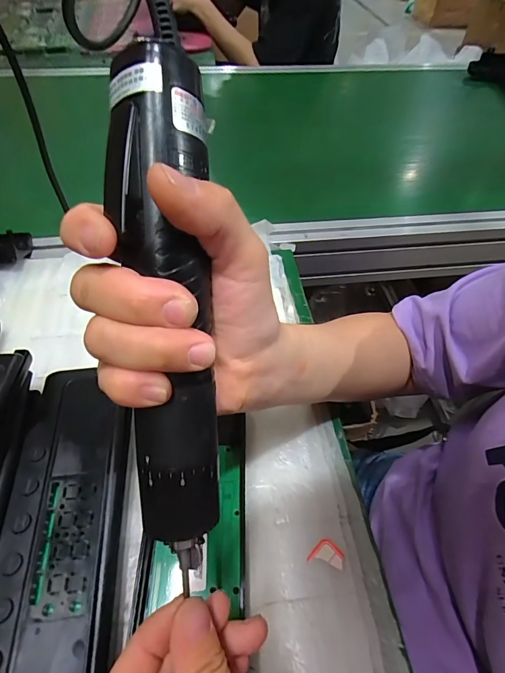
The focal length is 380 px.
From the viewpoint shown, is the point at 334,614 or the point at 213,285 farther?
the point at 334,614

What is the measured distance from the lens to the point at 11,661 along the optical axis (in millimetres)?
190

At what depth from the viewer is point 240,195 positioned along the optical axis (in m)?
1.22

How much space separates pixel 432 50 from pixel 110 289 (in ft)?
5.29

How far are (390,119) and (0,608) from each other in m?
1.16

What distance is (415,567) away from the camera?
0.32 meters

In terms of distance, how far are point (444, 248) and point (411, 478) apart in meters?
0.31

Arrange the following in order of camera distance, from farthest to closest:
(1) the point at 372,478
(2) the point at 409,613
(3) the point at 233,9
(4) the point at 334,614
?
(3) the point at 233,9, (1) the point at 372,478, (2) the point at 409,613, (4) the point at 334,614

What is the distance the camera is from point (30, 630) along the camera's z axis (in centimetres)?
19.7

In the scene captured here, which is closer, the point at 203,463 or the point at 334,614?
the point at 203,463

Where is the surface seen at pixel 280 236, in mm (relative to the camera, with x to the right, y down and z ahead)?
(35, -127, 477)

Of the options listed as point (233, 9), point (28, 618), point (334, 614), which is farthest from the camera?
point (233, 9)

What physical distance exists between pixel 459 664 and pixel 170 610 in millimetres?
252

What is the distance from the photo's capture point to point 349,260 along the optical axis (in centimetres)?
51.3

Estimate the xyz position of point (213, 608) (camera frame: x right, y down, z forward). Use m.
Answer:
(-0.018, 0.127, 0.176)

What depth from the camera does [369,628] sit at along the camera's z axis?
0.755 ft

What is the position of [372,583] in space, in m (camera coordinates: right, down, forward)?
(0.078, 0.161, 0.245)

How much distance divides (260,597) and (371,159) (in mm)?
1175

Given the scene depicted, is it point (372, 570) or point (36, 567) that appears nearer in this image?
point (36, 567)

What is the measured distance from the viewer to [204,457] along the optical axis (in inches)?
5.94

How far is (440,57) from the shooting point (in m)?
1.27

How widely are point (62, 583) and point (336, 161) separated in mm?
1154

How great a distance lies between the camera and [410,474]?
394mm
